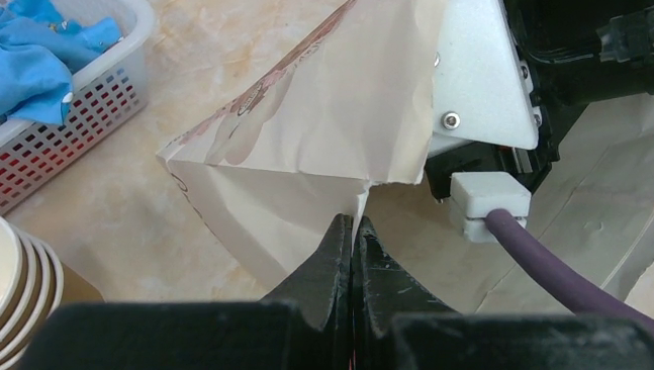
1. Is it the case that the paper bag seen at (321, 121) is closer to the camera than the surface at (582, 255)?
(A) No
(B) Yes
B
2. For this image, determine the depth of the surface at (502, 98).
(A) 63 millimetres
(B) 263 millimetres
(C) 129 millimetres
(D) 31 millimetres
C
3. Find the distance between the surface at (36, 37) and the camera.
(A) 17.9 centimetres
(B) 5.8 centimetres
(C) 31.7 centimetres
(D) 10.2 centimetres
C
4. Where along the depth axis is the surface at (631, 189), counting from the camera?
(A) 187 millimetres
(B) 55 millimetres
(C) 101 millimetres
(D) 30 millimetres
A
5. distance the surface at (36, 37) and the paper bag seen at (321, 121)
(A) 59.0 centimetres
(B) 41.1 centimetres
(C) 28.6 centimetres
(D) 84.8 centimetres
C
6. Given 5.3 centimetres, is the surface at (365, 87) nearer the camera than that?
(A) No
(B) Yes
A
